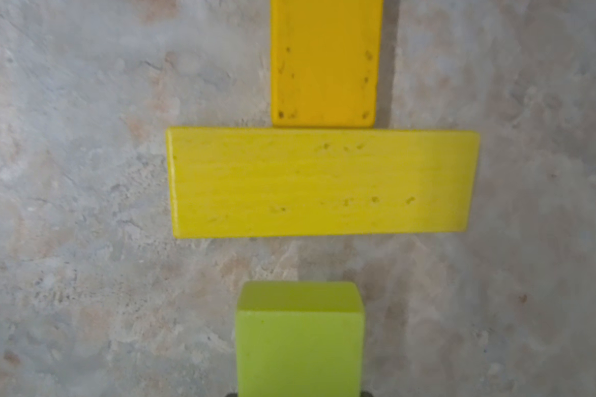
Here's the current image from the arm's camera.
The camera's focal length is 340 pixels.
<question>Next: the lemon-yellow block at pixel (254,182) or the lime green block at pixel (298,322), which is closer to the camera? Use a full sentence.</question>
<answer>Checking the lemon-yellow block at pixel (254,182) against the lime green block at pixel (298,322), the one with less depth is the lime green block.</answer>
